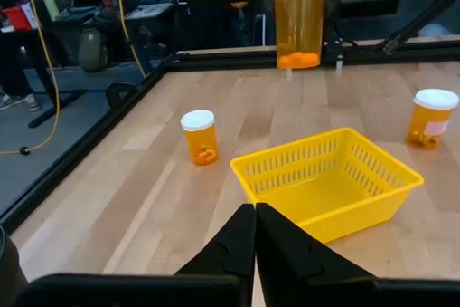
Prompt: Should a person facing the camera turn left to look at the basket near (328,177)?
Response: yes

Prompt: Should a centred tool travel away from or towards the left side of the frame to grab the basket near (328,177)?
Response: away from

